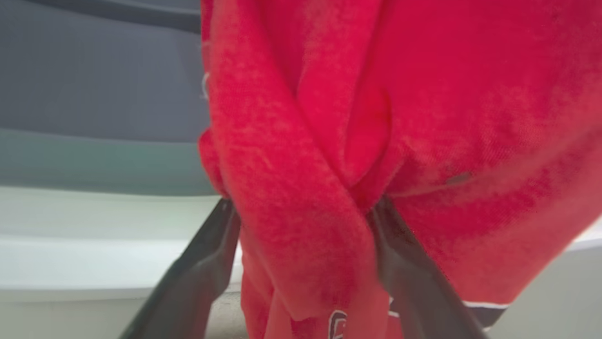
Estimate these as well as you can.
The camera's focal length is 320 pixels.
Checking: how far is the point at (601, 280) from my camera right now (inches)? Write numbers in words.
Sixteen inches.
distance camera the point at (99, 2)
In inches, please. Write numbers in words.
Four inches.
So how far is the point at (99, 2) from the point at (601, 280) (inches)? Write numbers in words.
Twenty-four inches.
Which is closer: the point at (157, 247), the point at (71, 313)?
The point at (157, 247).
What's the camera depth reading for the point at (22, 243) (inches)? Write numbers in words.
Six inches.
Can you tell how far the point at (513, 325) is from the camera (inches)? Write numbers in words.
Fifteen inches.
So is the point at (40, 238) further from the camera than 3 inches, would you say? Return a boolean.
True
